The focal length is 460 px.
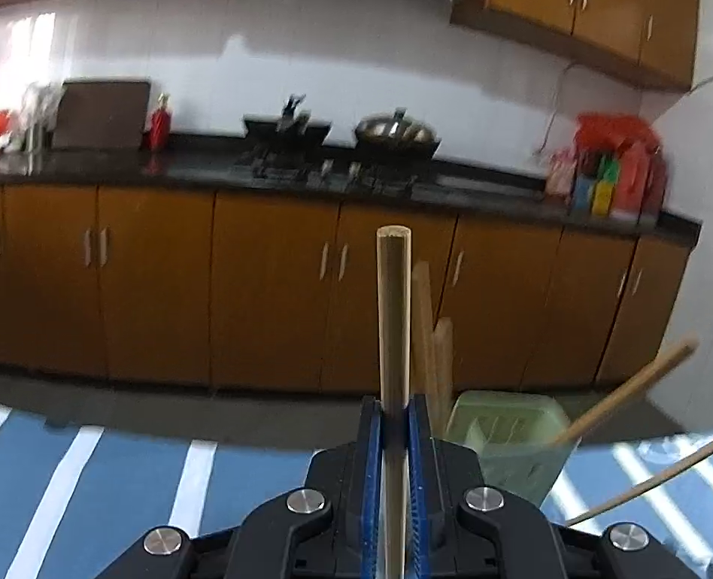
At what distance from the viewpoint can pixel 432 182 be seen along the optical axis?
1.806 meters

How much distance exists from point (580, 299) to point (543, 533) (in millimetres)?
1819

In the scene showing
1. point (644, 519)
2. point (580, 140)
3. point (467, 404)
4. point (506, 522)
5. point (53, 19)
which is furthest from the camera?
point (580, 140)

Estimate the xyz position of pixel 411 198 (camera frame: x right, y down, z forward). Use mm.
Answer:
(172, -286, 1438)

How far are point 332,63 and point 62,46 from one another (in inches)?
48.20

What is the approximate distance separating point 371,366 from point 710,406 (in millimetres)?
1476

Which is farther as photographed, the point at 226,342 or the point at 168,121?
the point at 168,121

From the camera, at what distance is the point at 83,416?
1.329m

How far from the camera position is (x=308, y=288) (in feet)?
4.855

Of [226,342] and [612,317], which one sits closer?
[226,342]

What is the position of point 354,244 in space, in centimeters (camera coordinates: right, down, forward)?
(-0.6, -14.0, 145.4)

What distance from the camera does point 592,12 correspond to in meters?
1.464

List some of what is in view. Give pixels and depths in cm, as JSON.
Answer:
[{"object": "blue striped tablecloth", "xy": [43, 527], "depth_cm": 30.6}, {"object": "wooden chopstick", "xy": [395, 347], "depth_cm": 10.8}]

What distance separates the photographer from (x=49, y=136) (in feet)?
5.218

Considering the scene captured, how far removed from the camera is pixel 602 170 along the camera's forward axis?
194.5 cm

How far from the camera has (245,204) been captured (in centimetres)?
135.1

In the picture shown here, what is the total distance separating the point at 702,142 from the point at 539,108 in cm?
81.0

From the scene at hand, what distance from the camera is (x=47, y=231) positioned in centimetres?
125.3
